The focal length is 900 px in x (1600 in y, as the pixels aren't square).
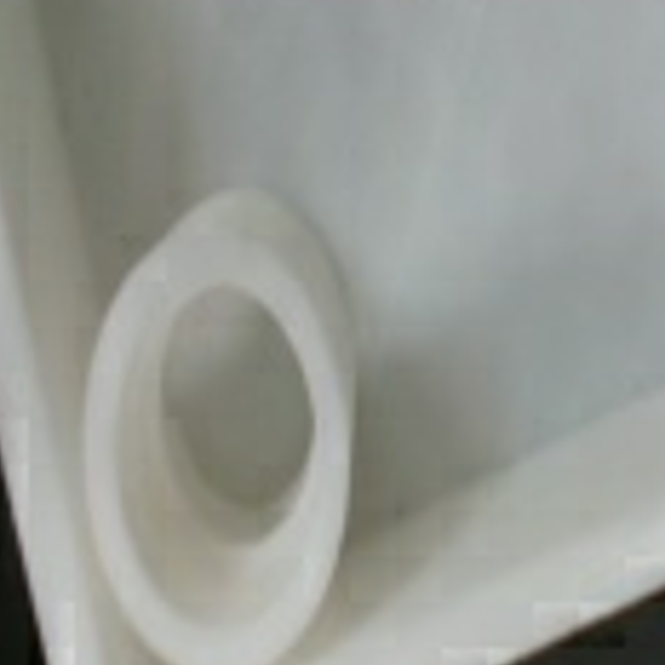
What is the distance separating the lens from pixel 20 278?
126 millimetres

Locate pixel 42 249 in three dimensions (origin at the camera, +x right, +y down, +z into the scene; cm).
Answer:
(-4.2, -0.7, 13.5)

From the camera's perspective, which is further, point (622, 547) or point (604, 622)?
point (604, 622)

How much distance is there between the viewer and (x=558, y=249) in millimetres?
138

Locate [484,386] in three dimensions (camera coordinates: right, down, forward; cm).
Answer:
(2.4, 0.5, 14.1)

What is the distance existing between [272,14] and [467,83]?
0.030 meters

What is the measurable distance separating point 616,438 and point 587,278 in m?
0.015

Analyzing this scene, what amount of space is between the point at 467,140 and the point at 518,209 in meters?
0.010

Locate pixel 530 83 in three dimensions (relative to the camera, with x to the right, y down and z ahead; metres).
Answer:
(0.030, -0.021, 0.135)

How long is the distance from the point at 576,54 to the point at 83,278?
0.252ft

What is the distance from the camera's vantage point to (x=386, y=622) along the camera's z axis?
0.133 metres

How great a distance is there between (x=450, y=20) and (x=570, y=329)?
0.033 metres

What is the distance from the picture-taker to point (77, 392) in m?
0.137

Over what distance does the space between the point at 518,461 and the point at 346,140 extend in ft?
0.130

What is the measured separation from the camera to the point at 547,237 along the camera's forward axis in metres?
0.138

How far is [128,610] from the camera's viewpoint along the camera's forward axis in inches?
5.35

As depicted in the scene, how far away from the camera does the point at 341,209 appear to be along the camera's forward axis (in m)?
0.139

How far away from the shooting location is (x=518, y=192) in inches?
5.41

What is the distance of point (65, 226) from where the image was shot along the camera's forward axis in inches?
5.50
